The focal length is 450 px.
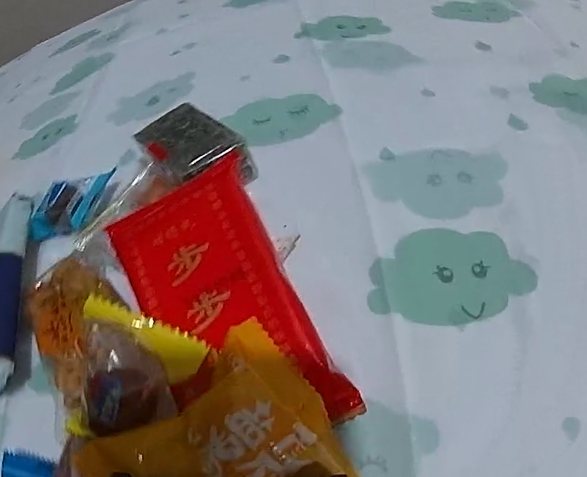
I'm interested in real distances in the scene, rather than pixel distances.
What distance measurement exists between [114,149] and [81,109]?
0.089 m

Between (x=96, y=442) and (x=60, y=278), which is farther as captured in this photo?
(x=60, y=278)

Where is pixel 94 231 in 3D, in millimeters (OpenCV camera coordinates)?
(-93, -7, 201)

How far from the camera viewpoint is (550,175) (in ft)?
0.617

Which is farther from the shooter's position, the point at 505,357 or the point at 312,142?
the point at 312,142

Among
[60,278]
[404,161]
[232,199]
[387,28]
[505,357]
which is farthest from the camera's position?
[387,28]

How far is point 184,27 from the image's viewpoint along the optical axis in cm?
36.9

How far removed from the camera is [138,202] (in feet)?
0.651

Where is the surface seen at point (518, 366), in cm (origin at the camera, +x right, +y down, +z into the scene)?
(8.0, 3.9, 13.9)

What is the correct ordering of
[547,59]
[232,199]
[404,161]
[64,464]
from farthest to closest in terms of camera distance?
1. [547,59]
2. [404,161]
3. [232,199]
4. [64,464]

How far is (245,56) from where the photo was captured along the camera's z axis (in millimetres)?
303

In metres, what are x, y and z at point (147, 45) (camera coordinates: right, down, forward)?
(-0.119, -0.181, 0.365)

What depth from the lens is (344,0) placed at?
0.336 m

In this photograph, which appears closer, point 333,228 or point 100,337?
point 100,337

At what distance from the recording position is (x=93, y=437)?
0.395ft

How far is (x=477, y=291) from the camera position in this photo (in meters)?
0.160

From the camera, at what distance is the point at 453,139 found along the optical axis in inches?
8.30

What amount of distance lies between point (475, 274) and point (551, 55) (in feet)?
0.652

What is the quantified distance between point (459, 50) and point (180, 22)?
246mm

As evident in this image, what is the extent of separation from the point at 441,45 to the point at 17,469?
0.329 meters

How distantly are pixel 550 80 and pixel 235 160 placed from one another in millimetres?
202

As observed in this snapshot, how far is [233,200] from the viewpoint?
16.3cm
